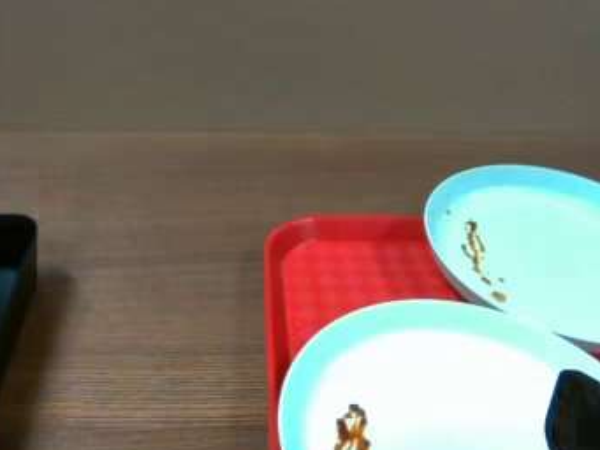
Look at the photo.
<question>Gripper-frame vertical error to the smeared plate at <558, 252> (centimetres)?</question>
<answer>down 14.3</answer>
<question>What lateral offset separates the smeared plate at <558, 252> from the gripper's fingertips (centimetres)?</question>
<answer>right 21.4</answer>
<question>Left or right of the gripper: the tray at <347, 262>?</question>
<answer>right</answer>
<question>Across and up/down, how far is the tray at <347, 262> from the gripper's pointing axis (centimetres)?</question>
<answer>right 5.9 / down 14.8</answer>
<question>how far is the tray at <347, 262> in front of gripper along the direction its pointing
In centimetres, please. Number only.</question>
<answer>28.0</answer>
